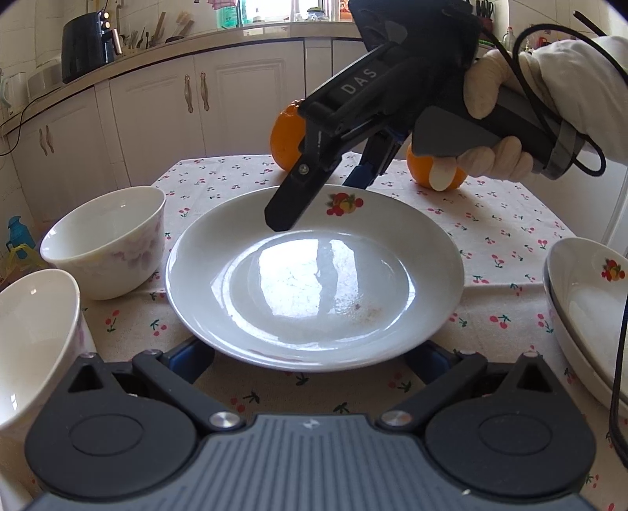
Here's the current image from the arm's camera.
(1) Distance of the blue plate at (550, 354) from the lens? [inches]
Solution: Can't see any blue plate.
(2) At which pixel can you see a plate, and how far away, in inches?
Solution: (314, 275), 7.5 in
